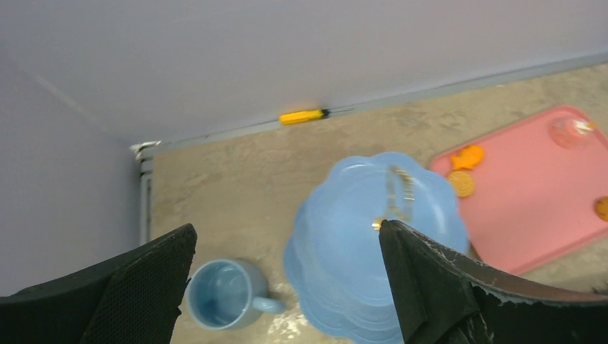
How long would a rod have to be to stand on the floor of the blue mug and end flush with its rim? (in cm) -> 6.7
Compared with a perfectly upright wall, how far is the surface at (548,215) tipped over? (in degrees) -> 89
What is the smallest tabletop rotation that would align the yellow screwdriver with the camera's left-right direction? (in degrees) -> 8
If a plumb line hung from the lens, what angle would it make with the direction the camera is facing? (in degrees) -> 24
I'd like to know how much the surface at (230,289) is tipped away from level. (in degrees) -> 20
